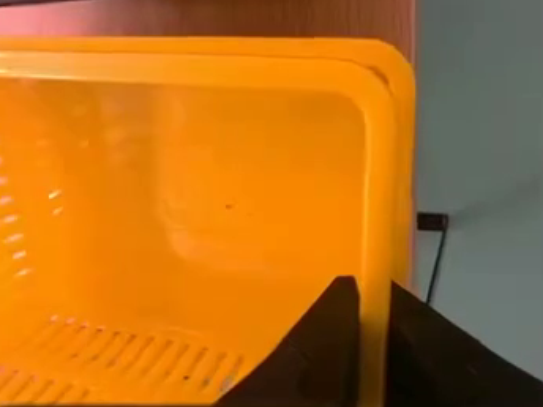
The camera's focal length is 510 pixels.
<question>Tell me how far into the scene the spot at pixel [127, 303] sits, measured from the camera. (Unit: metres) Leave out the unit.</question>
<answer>0.203</answer>
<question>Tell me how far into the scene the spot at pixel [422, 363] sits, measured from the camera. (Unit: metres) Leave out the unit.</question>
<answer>0.067</answer>
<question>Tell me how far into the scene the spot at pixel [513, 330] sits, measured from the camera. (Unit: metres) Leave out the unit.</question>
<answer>0.316</answer>
